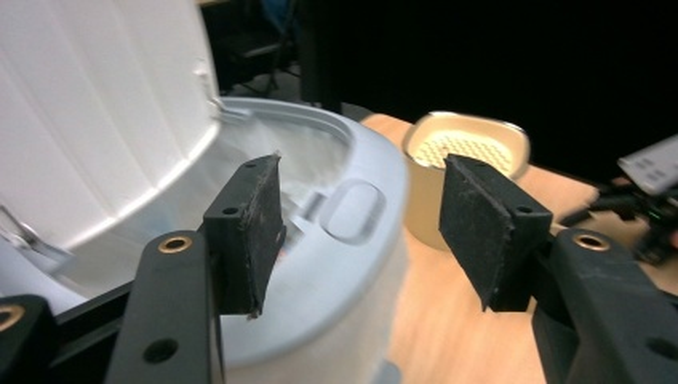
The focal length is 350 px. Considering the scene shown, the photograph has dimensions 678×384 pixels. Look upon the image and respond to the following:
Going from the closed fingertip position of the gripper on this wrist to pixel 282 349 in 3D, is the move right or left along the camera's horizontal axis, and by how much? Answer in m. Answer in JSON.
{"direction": "left", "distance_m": 0.025}

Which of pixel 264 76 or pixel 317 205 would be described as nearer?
pixel 317 205

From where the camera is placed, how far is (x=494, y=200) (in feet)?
0.28

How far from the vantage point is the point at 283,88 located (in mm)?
2349

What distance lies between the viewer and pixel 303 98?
184.2 cm

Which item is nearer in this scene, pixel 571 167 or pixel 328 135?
pixel 328 135

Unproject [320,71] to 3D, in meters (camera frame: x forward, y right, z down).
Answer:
(1.629, -0.088, -0.569)

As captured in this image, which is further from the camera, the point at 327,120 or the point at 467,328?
the point at 467,328

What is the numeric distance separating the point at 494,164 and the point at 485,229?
0.39 m

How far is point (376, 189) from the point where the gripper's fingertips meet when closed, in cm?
7.3

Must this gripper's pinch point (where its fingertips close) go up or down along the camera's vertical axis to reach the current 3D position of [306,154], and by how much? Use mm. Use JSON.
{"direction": "up", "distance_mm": 25}

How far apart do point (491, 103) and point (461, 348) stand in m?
0.96

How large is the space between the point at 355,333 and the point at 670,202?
420 millimetres

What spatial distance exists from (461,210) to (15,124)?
19.9 centimetres

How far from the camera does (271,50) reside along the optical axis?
6.395ft

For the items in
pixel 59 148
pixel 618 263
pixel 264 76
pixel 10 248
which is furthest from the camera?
pixel 264 76

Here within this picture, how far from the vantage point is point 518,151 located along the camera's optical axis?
1.406 ft

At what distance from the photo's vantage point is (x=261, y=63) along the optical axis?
2.15 meters

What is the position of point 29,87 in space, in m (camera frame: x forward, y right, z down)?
(0.163, -0.147, -0.050)

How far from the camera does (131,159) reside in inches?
8.53

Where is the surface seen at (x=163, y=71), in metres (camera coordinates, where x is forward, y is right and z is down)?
(0.226, -0.115, -0.079)

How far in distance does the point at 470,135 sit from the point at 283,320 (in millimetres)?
424

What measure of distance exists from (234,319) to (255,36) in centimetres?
220.8

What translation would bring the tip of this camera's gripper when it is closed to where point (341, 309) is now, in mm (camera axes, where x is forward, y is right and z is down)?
(26, -4, 50)

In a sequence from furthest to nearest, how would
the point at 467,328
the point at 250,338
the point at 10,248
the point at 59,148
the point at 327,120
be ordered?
the point at 467,328 > the point at 327,120 > the point at 59,148 > the point at 10,248 > the point at 250,338

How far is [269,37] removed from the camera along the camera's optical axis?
2.03 m

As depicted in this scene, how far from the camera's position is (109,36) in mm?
191
